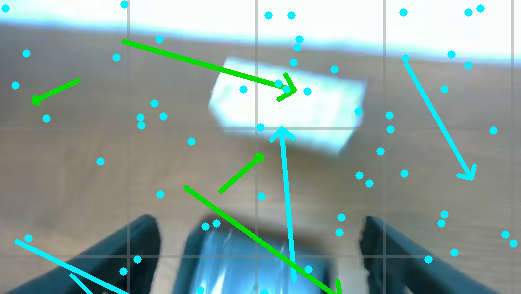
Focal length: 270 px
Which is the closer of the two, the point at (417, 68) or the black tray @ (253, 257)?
the black tray @ (253, 257)
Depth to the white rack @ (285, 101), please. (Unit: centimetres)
31.8 centimetres
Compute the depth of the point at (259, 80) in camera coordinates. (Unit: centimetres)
32.8 centimetres
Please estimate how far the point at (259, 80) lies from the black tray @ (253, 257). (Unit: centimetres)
22.8 centimetres
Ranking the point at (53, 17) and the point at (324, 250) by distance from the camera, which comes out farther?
the point at (53, 17)
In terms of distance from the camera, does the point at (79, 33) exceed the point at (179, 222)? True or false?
true
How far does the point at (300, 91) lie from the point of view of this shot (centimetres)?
31.7 centimetres
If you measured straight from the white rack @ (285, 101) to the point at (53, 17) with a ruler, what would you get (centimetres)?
54.2 centimetres
